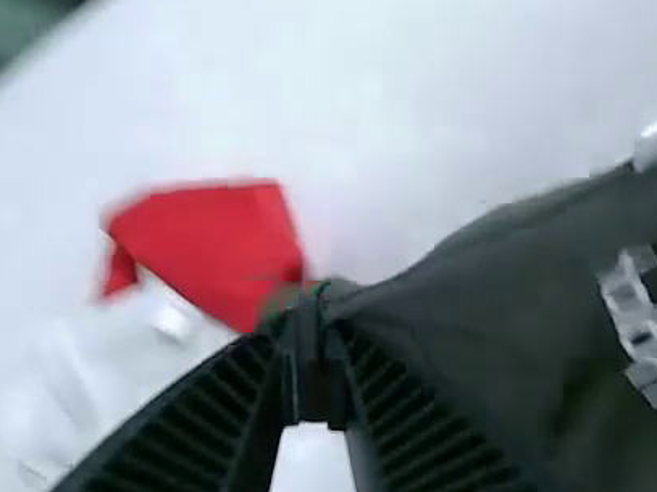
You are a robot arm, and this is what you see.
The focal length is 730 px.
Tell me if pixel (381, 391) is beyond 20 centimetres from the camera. No
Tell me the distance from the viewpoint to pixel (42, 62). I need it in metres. 0.403
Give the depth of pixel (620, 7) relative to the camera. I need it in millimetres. 263
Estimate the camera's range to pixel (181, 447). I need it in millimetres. 97
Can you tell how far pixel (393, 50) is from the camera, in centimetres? 30.4
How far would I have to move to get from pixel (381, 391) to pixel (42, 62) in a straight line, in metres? 0.357
